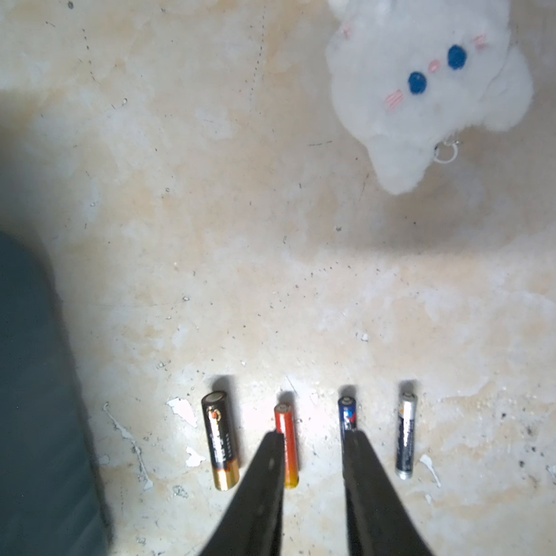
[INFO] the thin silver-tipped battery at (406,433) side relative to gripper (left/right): right
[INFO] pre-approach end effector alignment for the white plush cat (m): 0.042 right / 0.095 up
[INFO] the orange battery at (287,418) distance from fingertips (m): 0.078
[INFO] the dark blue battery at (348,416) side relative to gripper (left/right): right
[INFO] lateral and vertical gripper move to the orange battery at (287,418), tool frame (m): 0.011 left / 0.053 down
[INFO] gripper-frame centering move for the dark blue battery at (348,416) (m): 0.021 right / 0.048 down
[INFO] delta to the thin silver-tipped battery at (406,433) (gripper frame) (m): 0.051 right / 0.055 down / 0.050 forward
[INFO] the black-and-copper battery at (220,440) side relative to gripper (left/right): left
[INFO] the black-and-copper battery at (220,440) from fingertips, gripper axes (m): 0.047 left / 0.063 down / 0.051 forward
